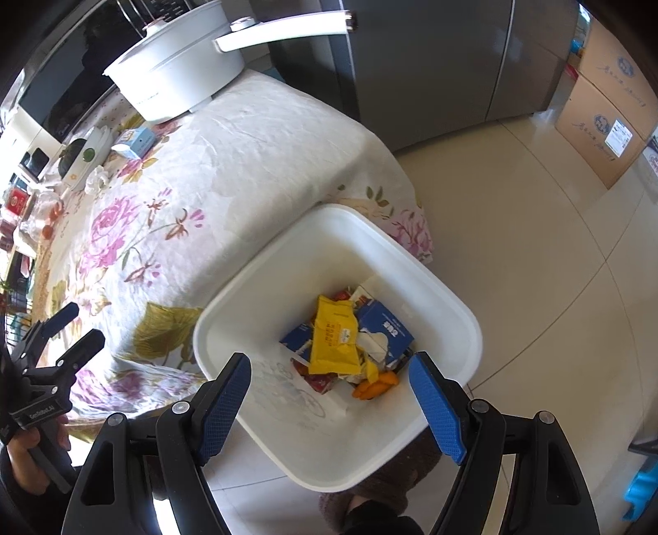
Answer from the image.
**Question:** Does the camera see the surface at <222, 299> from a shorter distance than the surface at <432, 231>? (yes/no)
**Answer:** Yes.

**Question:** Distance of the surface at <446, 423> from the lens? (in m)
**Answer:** Roughly 0.071m.

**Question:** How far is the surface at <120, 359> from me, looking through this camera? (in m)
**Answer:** Roughly 0.203m.

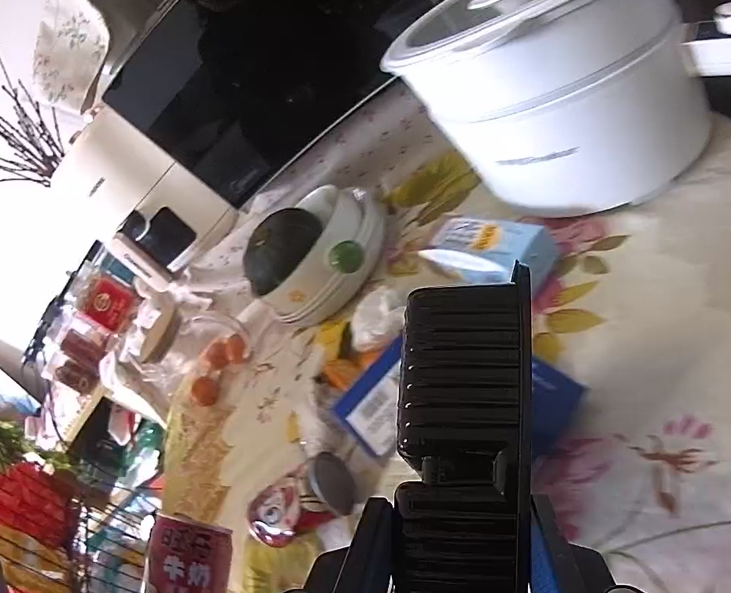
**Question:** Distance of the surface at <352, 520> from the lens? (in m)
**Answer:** Roughly 0.336m.

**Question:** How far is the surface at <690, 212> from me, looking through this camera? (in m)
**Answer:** Roughly 0.285m.

